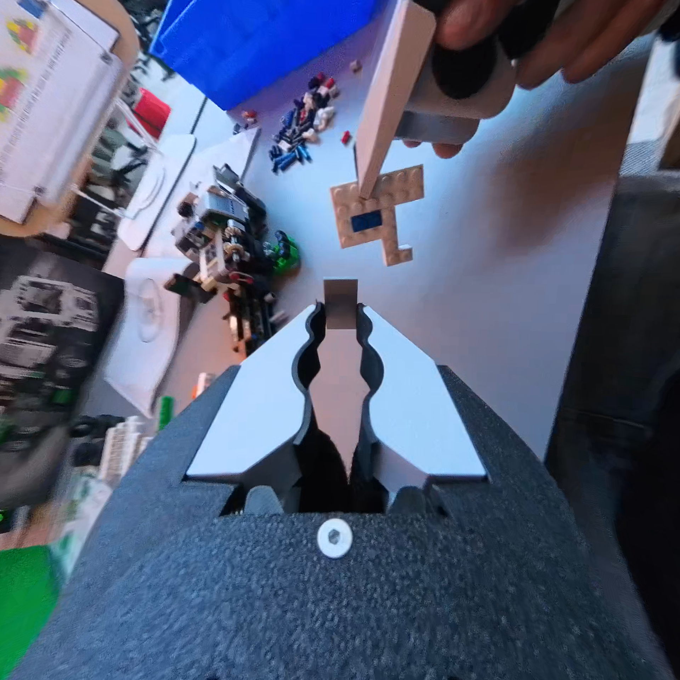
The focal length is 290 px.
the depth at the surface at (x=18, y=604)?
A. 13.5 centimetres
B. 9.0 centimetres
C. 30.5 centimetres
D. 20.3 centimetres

C. 30.5 centimetres

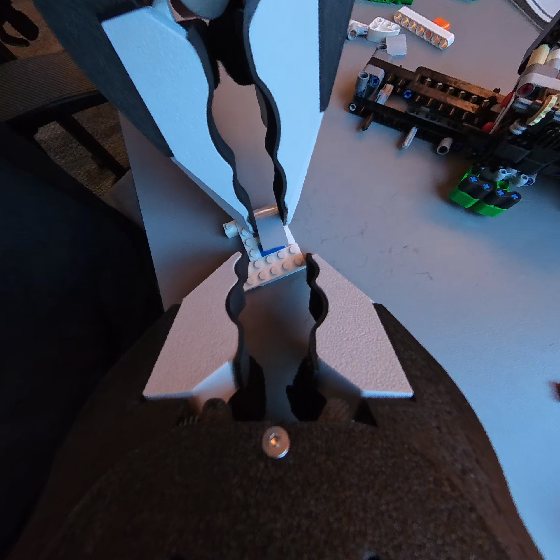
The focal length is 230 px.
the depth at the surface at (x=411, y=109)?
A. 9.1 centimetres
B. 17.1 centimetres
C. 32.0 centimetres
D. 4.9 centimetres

B. 17.1 centimetres

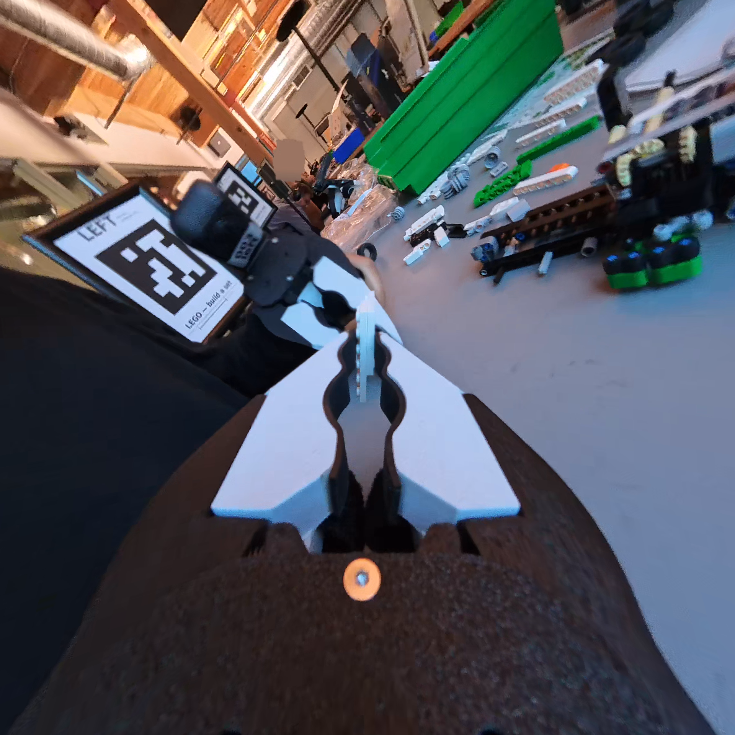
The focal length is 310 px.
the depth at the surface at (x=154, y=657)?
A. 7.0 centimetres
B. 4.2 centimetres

B. 4.2 centimetres

